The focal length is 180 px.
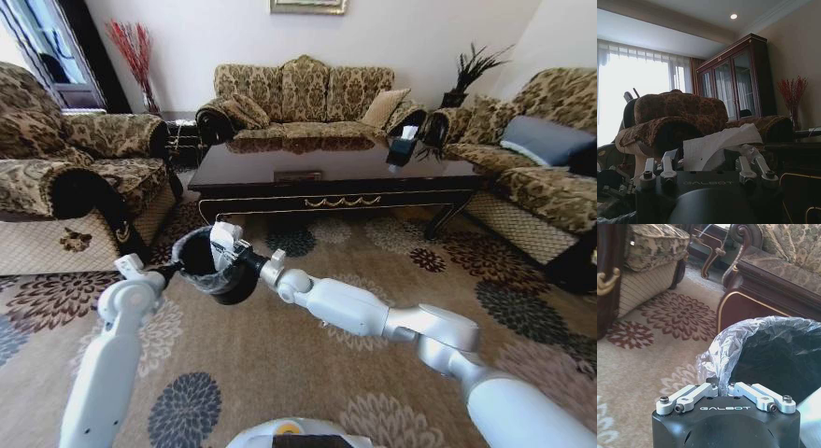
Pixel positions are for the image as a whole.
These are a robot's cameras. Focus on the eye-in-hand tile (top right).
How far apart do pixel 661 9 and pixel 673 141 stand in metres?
2.626

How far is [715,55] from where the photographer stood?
3502 mm

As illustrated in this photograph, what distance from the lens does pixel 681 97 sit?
1.699 meters

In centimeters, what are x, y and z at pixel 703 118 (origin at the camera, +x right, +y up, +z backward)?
(-5.5, -5.7, -166.2)

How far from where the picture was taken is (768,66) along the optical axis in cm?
309.0

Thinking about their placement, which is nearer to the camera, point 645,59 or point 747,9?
point 747,9

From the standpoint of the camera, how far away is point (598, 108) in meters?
2.891

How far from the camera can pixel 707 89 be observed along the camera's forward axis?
3.902 metres

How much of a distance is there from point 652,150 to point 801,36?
2.780 metres

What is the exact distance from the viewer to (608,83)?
306.1 centimetres

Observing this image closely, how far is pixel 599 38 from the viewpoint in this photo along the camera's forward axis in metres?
2.989

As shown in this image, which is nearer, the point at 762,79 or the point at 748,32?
the point at 762,79

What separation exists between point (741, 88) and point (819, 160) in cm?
266.1

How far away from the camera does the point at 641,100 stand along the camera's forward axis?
4.740 ft

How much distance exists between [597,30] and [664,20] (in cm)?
108.3

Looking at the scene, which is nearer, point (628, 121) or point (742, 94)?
point (628, 121)

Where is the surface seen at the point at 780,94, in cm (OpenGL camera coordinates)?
(113.2, 28.4, -298.5)
